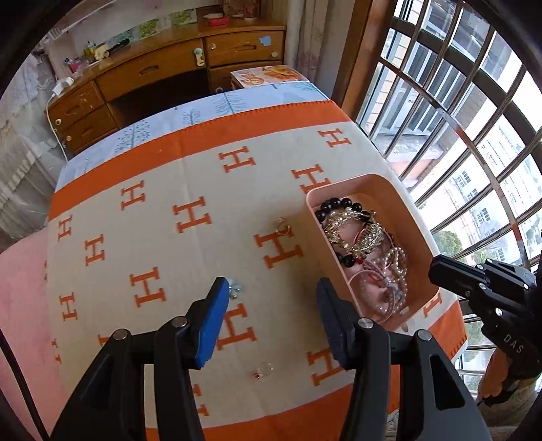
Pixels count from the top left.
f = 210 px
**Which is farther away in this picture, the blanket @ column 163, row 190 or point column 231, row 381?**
the blanket @ column 163, row 190

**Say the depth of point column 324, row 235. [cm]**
20.2 centimetres

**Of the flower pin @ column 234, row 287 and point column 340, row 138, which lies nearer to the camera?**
the flower pin @ column 234, row 287

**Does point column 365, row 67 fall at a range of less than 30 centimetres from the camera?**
no

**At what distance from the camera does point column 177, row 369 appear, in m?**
0.051 metres

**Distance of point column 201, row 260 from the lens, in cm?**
23.5 centimetres

